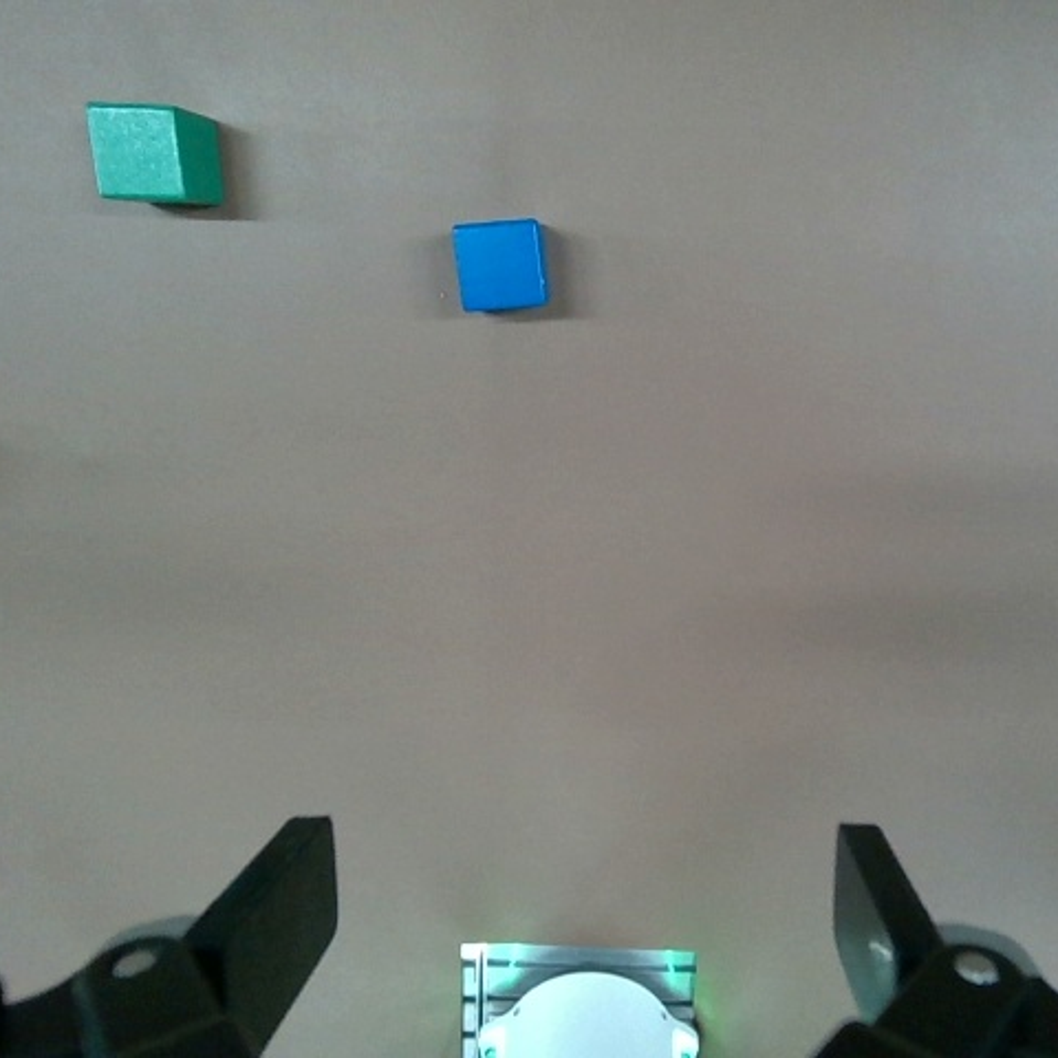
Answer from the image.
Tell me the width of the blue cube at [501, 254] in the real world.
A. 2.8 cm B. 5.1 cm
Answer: B.
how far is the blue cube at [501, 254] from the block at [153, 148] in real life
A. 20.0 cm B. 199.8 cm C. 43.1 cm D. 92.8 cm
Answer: A.
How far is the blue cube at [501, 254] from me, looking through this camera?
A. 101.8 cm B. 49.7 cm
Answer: B.
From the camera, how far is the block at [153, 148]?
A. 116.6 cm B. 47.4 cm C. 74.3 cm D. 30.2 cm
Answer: B.
